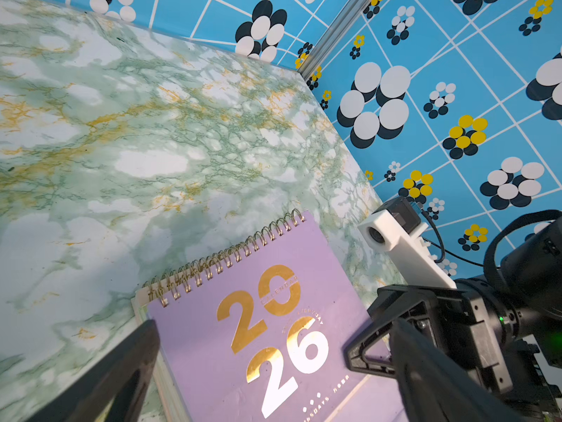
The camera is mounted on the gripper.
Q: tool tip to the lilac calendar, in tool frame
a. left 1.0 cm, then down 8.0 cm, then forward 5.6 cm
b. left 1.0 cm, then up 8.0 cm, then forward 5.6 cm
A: a
